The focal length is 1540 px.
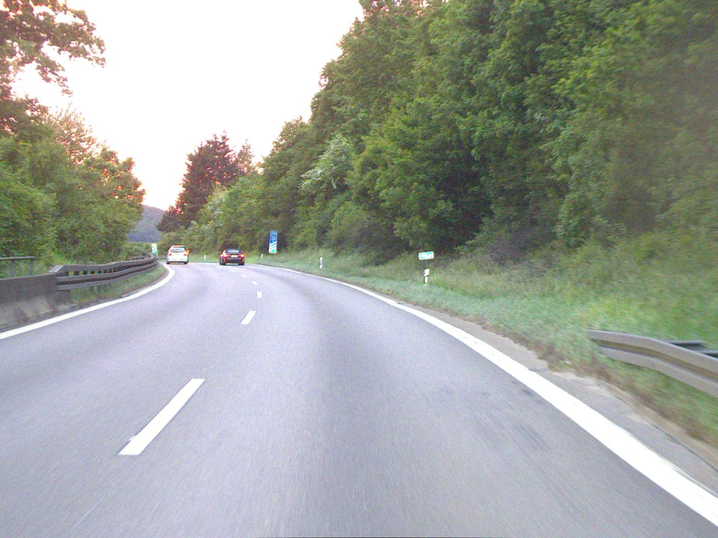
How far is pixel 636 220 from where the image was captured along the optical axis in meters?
43.1

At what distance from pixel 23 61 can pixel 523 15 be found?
2154 cm

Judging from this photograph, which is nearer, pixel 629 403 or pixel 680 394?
pixel 680 394

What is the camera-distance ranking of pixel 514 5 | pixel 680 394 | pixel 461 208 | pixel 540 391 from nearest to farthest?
pixel 680 394 → pixel 540 391 → pixel 514 5 → pixel 461 208

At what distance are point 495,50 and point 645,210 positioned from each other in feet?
60.1

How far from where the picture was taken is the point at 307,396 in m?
15.7

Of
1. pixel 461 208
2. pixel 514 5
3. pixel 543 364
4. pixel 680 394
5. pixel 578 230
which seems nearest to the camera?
pixel 680 394

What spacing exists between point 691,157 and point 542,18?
1798 cm

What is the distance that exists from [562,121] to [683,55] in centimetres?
1758

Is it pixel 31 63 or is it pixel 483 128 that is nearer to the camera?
pixel 31 63

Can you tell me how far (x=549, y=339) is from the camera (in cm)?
2256

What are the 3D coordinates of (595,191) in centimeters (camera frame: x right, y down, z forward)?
(701, -230, 4551)

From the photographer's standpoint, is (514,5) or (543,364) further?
(514,5)

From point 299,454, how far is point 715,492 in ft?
10.2

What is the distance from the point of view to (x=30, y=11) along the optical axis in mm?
42596

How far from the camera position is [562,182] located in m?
52.9

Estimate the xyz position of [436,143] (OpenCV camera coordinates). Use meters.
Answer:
(3.39, -5.49, 67.52)

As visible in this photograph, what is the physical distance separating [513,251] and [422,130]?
48.6ft

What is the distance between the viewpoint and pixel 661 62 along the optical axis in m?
36.0

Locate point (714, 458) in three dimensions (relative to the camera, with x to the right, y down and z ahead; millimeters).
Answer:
(2648, 1407, 11435)

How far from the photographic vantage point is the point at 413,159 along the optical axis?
67.7m

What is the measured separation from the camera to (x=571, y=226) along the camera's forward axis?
50683mm

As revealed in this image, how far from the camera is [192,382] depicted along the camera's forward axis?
17.2 meters
